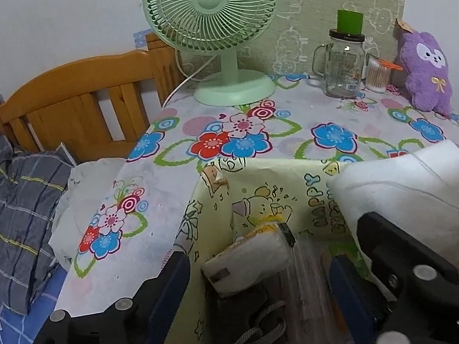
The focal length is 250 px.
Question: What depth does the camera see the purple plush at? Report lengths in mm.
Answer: around 408 millimeters

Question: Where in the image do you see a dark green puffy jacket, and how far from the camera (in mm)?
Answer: not in frame

